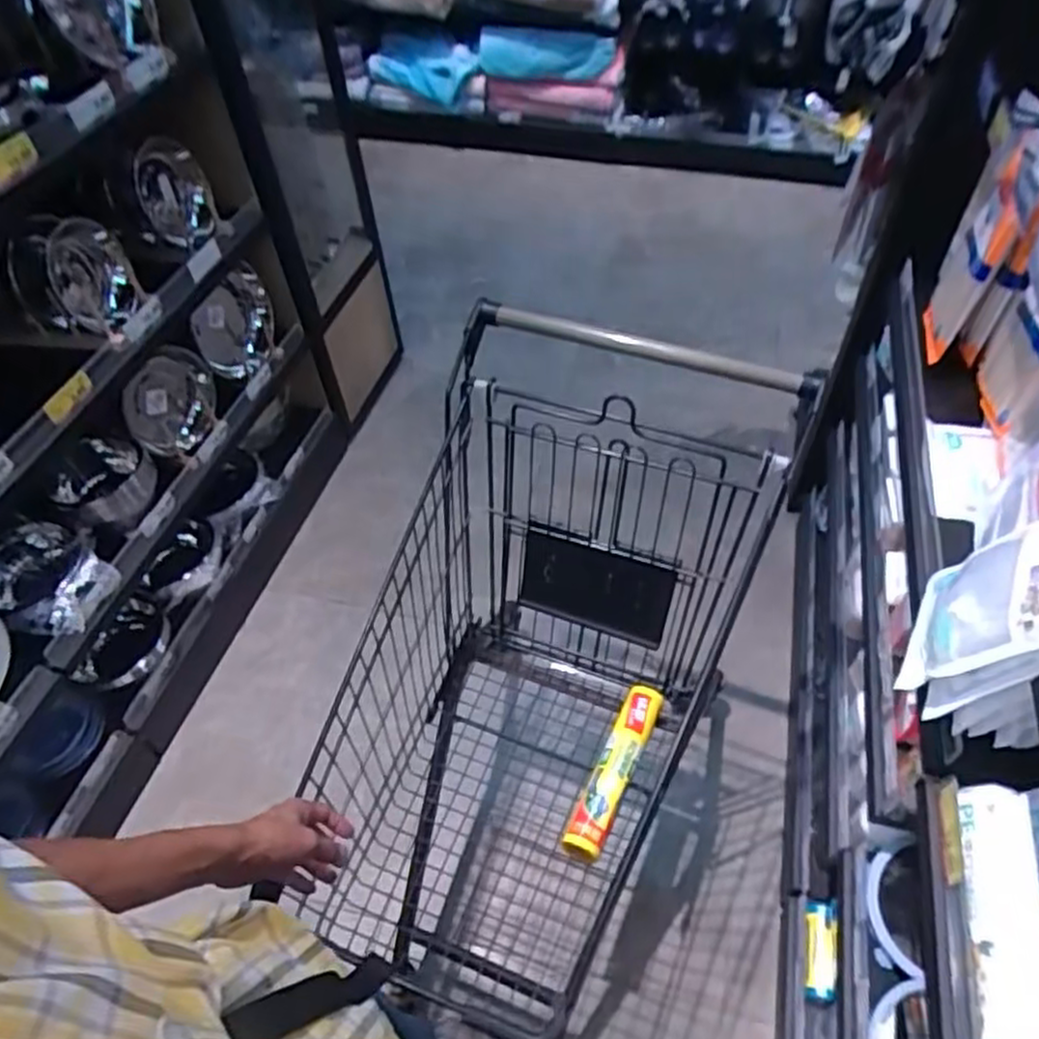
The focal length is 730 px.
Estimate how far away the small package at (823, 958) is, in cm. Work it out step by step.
Edges: (820, 900), (820, 1005)
Real size ≈ 16.3 cm
Size in the image = 1005 - 900 = 105 px
Depth = focal length * real size / size in the image = 730 * 16.3 / 105 = 113.3 cm
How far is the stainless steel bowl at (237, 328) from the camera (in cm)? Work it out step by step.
Edges: (265, 287), (202, 358)
Real size ≈ 20.1 cm
Size in the image = sqrt((265 - 202)^2 + (358 - 287)^2) = 95 px
Depth = focal length * real size / size in the image = 730 * 20.1 / 95 = 154.5 cm
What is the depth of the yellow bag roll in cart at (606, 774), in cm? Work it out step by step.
Edges: (647, 686), (575, 857)
Real size ≈ 26.7 cm
Size in the image = sqrt((647 - 575)^2 + (857 - 686)^2) = 186 px
Depth = focal length * real size / size in the image = 730 * 26.7 / 186 = 104.8 cm
